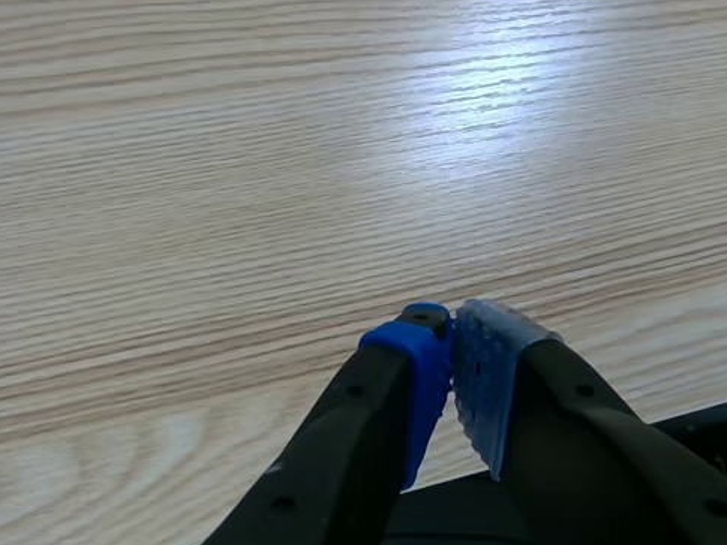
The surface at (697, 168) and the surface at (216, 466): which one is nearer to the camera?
the surface at (216, 466)
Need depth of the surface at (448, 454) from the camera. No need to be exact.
0.16 meters
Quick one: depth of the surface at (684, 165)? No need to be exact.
0.18 meters
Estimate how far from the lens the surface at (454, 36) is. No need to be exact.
0.19 meters
